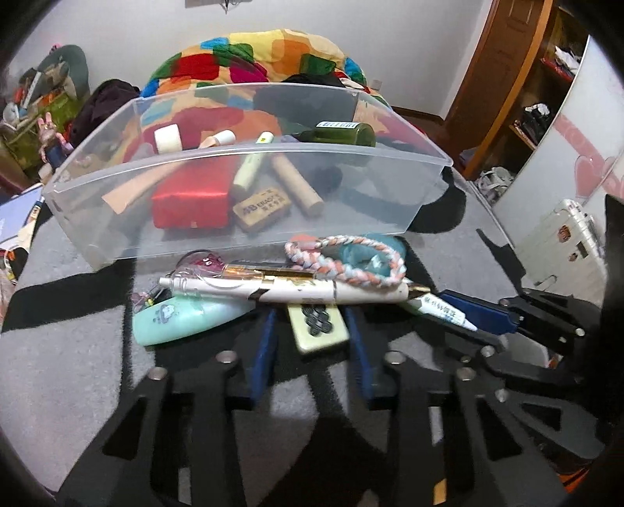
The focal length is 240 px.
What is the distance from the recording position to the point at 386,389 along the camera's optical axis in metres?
0.066

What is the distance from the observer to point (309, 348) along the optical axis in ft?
0.342

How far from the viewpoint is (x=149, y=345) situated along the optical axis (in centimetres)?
10.2

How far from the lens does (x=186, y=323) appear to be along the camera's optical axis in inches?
4.06

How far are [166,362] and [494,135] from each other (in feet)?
5.051

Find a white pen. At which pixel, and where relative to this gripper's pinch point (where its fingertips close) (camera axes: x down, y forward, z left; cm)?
(281, 291), offset (-1.6, -2.0, 1.4)

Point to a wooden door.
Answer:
(503, 78)

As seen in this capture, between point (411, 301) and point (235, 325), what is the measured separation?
0.096 m

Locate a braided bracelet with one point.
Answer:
(351, 262)

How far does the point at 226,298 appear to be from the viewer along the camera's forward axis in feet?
0.363

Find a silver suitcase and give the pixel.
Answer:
(566, 242)

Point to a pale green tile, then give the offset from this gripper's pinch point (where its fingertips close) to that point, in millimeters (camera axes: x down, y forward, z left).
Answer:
(318, 328), offset (2, -21, -3)

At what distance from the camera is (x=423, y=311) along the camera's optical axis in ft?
0.400

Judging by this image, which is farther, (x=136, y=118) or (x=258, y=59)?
(x=258, y=59)

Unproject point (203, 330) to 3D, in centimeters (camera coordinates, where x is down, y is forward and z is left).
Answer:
(3.9, 10.7, 5.5)

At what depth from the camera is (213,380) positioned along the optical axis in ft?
0.213

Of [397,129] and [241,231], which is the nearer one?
[241,231]

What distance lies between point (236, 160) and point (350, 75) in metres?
0.945

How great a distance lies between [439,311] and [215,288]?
12.1 centimetres

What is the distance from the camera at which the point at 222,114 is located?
0.206 metres

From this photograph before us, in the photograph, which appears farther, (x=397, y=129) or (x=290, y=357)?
(x=397, y=129)

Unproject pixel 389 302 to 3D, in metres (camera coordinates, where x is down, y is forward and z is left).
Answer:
(0.026, 0.117, -0.040)

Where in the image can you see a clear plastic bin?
(242,154)
